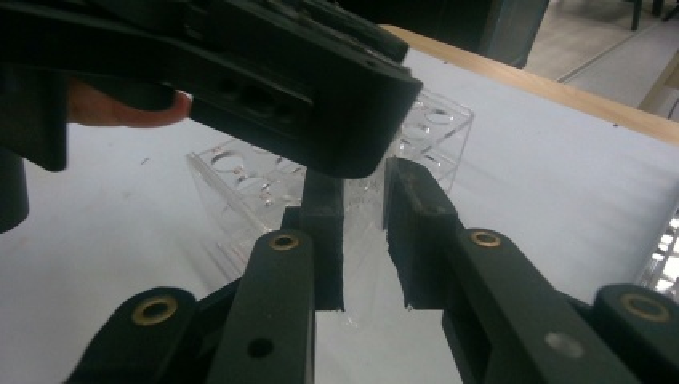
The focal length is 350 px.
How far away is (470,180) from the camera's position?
0.280 metres

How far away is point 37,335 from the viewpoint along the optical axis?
7.32 inches

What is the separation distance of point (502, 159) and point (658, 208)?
0.114 metres

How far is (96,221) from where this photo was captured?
0.801 ft

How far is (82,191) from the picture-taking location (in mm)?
266

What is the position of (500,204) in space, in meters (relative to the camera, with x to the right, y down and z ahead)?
(0.121, 0.009, 0.261)

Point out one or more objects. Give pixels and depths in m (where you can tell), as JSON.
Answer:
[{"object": "clear tube", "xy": [364, 204]}, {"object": "tray", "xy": [241, 180], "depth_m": 0.172}]

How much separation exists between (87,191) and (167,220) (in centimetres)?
7.7

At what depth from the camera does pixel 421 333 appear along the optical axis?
18.9 cm

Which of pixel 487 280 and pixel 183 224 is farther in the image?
pixel 183 224

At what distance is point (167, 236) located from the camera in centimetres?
23.6

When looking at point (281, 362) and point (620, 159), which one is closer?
point (281, 362)

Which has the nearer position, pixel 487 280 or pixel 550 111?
pixel 487 280

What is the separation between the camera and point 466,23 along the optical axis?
1.329 m

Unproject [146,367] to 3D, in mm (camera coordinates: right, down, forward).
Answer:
(-27, 25, 49)

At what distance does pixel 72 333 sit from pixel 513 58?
1993mm

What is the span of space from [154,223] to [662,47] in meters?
3.344

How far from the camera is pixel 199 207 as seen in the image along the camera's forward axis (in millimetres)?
257
